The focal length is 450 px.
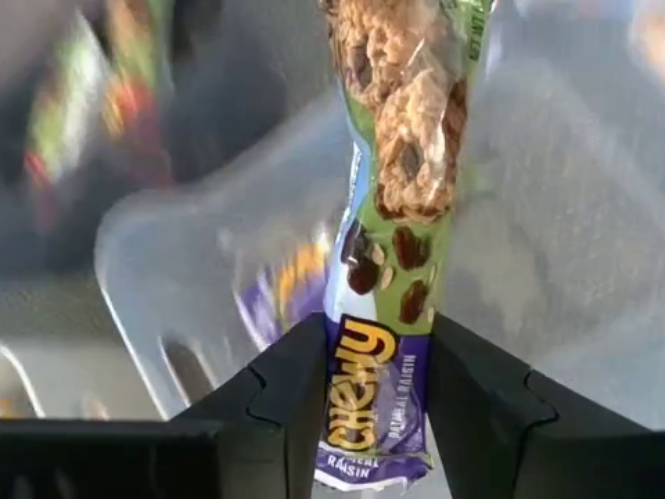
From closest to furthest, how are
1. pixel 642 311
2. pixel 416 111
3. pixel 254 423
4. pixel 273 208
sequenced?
pixel 254 423 → pixel 416 111 → pixel 642 311 → pixel 273 208

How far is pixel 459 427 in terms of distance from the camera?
7.6 centimetres

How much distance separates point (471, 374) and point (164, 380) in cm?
19.4

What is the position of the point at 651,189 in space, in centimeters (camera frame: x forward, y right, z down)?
(18.9, 13.2, -2.5)

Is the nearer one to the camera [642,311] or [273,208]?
[642,311]

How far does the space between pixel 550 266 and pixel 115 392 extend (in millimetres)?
221

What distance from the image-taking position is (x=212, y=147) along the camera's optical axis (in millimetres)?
236

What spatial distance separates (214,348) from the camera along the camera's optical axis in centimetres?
22.2

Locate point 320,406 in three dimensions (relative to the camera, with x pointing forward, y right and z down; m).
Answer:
(0.086, -0.002, 0.030)

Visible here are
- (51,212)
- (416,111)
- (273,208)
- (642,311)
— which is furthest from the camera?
(51,212)

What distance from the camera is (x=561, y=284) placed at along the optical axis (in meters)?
0.191

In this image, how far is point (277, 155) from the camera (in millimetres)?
226

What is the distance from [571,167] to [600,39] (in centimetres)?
5.9

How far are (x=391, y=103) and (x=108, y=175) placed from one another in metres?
0.217

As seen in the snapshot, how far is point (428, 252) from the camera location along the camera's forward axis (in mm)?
84

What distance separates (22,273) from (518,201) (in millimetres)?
276

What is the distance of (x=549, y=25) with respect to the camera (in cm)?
20.6

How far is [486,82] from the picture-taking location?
209 mm

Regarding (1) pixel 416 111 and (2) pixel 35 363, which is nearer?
(1) pixel 416 111

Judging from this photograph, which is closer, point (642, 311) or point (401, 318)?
point (401, 318)

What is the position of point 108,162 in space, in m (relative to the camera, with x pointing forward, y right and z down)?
(0.246, -0.126, -0.048)

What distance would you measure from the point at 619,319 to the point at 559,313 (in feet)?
0.075

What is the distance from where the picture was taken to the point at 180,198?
0.769ft
